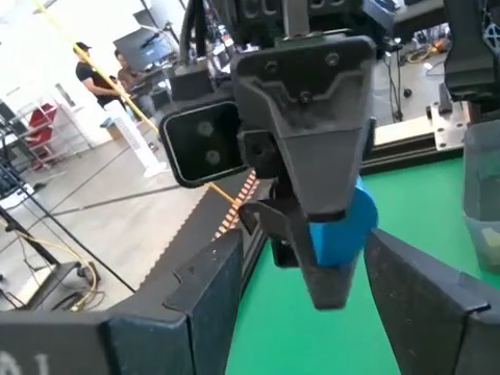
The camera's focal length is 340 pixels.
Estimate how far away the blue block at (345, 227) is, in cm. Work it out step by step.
Real size: about 3.1 cm
Opposite edges: (316, 255), (373, 201)
Size in pixels = sqrt((373 - 316)^2 + (255 - 201)^2) = 79 px
Depth = focal length * real size / size in pixels = 340 * 3.1 / 79 = 13.3 cm
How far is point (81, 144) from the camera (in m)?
5.287
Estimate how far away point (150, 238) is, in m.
2.684
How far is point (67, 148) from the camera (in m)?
5.214
